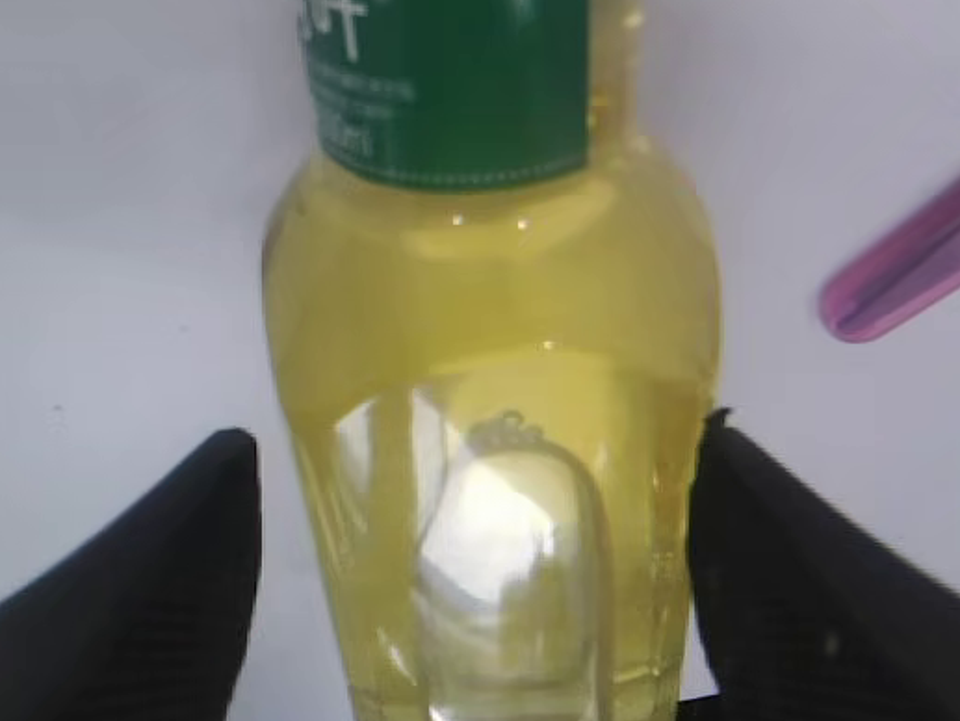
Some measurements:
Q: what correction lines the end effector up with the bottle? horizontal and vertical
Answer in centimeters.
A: Right 0.1 cm; up 3.4 cm.
